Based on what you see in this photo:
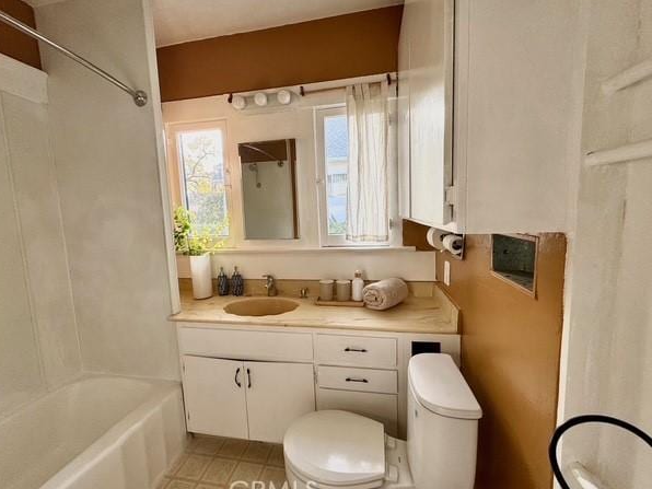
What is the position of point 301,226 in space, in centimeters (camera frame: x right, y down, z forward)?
(-17, -12, 198)

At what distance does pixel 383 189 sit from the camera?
1.74m

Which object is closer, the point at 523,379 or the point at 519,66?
the point at 519,66

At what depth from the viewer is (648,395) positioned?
484 millimetres

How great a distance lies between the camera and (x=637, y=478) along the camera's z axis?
0.50 meters

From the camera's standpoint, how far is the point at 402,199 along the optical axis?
1571 millimetres

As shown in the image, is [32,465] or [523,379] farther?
[32,465]

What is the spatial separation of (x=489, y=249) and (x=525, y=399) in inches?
18.6

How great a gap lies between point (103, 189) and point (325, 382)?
1.61 metres

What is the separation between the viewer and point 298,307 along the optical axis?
1.82 meters

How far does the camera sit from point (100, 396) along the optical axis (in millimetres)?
1728

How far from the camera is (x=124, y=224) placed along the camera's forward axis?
5.40 feet

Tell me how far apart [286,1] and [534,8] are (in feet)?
4.68

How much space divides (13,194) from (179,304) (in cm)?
99

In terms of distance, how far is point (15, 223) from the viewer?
1492 mm

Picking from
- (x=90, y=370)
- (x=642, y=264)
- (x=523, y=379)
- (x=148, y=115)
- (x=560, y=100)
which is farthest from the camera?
(x=90, y=370)

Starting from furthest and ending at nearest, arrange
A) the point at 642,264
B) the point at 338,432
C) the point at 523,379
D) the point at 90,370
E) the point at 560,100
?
the point at 90,370
the point at 338,432
the point at 523,379
the point at 560,100
the point at 642,264

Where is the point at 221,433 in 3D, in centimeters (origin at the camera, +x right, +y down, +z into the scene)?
(-59, 106, 166)

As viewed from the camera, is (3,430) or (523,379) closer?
(523,379)

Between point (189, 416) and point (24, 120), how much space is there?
183 cm

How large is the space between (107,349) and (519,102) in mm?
2275

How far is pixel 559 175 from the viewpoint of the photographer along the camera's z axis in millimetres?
663

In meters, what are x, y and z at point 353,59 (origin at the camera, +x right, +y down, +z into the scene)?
(0.16, -1.08, 1.75)
